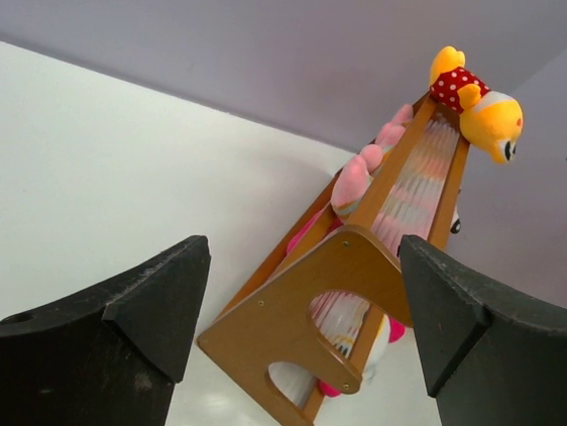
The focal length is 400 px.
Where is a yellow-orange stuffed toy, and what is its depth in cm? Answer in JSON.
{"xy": [490, 114], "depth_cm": 58.4}
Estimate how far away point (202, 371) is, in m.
0.479
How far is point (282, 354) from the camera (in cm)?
42.8
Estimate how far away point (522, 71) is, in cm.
88.9
